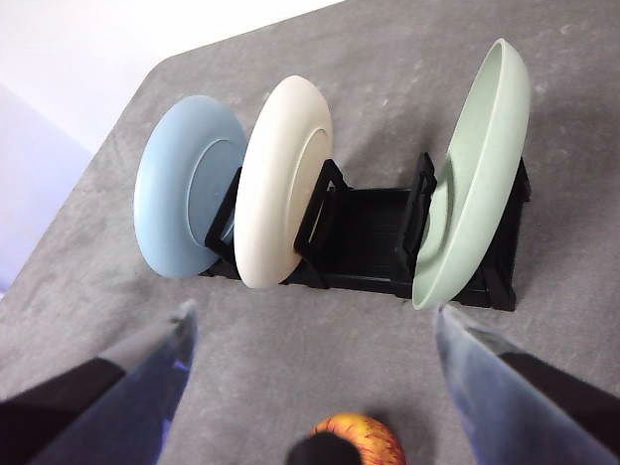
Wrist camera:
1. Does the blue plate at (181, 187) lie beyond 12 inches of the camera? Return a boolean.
true
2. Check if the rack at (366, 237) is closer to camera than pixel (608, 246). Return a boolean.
false
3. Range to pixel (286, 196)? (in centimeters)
35.3 centimeters
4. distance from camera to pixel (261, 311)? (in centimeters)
48.7 centimeters
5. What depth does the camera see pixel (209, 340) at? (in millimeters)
503 millimeters
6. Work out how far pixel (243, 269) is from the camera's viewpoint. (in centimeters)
36.2 centimeters
